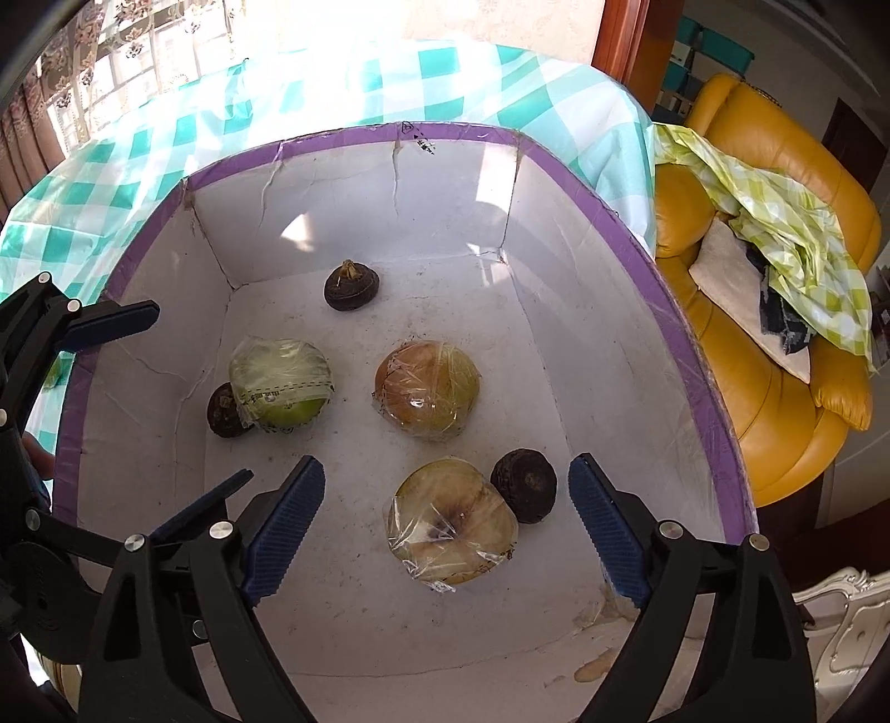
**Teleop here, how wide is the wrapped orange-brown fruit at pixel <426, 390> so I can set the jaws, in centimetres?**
Around 5.8cm

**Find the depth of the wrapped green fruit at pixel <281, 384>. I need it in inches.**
Around 6.5in

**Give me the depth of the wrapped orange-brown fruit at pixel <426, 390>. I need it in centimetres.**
Around 18.2cm

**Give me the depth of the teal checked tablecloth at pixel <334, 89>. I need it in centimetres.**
Around 36.0cm

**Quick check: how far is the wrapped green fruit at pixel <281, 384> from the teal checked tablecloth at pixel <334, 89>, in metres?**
Around 0.470m

